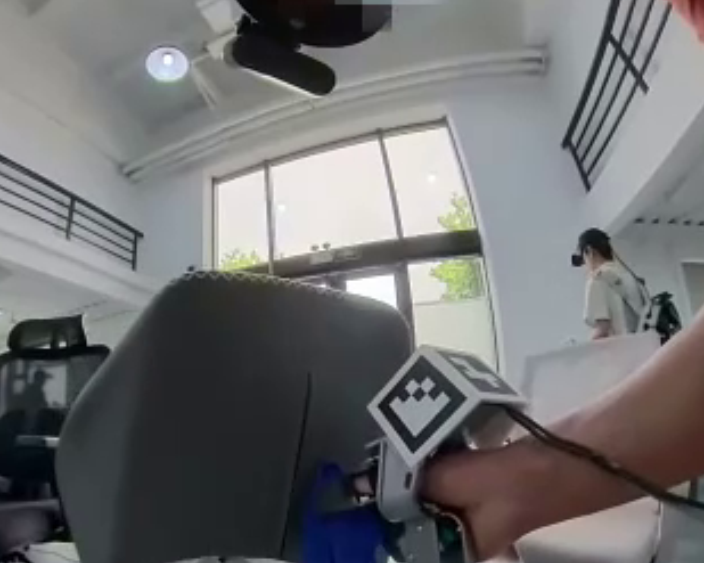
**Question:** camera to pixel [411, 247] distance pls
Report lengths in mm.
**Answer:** around 4521 millimeters

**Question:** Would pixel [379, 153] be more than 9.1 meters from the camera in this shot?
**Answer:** no

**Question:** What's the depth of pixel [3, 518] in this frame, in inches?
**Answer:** around 13.1 inches

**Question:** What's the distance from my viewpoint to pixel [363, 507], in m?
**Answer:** around 0.260 meters

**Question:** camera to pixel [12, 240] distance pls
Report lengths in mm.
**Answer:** around 2491 millimeters

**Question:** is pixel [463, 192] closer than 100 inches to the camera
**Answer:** no

